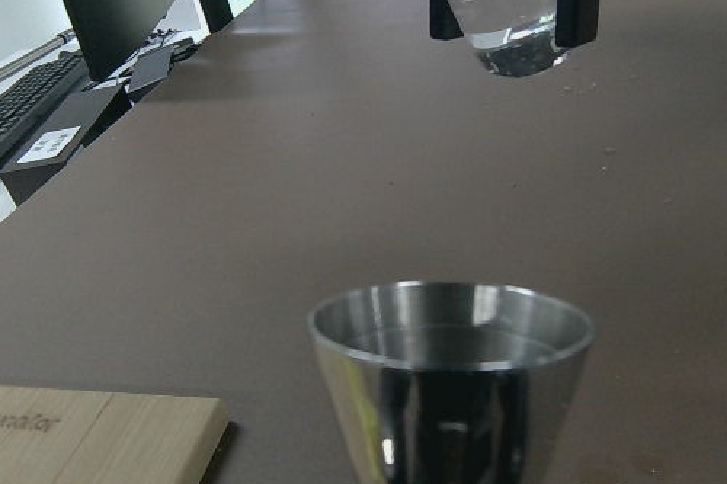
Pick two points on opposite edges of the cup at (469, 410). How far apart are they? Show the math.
Actual span: about 3.8 cm
Edge pixels: (335, 410), (566, 410)
Span in pixels = 566 - 335 = 231 px
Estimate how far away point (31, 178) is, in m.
0.771
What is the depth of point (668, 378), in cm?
32.5
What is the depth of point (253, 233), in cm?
50.2
